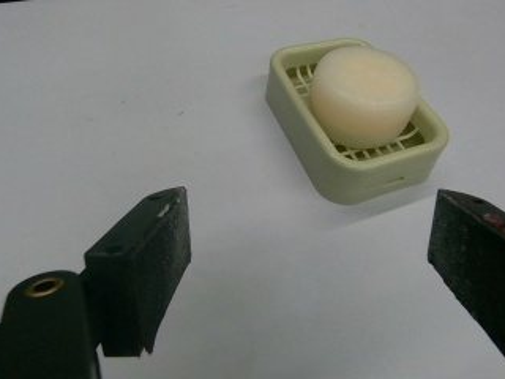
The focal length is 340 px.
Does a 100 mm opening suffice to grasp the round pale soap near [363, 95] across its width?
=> Yes
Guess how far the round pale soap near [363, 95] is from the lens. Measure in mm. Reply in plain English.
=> I'd say 196 mm.
